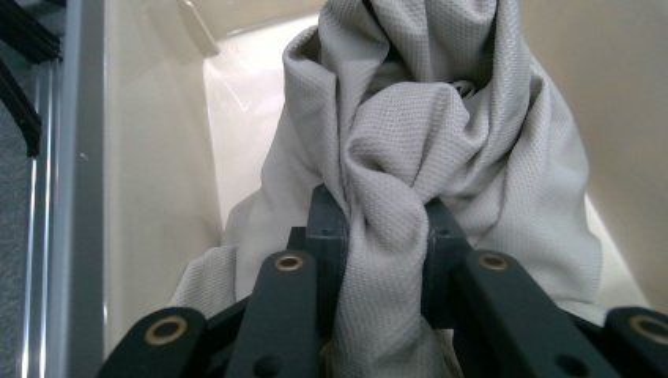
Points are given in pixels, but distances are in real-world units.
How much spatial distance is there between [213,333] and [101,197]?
0.183 ft

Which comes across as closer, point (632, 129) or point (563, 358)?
point (563, 358)

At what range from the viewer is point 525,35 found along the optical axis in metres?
0.180

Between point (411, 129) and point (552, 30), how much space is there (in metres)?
0.129

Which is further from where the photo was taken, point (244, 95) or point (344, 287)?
point (244, 95)

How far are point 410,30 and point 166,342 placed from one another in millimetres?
84

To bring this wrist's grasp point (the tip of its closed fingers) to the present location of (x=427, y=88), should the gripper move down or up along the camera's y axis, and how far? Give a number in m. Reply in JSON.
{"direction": "up", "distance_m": 0.033}

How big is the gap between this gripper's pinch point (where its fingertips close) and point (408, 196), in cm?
3.2

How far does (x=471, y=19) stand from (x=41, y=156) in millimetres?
1235

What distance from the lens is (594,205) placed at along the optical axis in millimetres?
162

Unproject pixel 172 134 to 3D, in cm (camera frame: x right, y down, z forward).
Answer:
(-7.0, -2.4, 14.8)

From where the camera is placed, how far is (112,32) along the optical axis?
12.3 centimetres

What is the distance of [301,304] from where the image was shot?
60mm

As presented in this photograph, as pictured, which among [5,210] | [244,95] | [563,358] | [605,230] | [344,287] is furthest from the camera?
[5,210]

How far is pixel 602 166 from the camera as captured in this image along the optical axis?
0.154m

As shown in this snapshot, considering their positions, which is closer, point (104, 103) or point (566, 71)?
point (104, 103)

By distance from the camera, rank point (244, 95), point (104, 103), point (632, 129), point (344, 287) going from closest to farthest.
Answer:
point (344, 287)
point (104, 103)
point (632, 129)
point (244, 95)

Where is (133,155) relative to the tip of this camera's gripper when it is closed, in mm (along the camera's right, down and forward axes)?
(-77, -19, 1)

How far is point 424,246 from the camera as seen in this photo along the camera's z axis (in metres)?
0.079

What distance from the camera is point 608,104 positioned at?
0.142 meters

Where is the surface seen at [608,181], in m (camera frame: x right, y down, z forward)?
(0.124, -0.003, 0.153)

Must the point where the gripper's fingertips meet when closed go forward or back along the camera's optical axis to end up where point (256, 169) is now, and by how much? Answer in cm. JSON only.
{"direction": "forward", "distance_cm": 7.2}

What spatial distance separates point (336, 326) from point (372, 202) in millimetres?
30

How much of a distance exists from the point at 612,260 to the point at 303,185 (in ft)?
0.480

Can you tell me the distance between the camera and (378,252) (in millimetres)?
81

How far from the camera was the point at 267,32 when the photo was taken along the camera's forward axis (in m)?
0.218

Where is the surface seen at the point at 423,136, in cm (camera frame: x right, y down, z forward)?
(2.2, -1.3, 8.6)
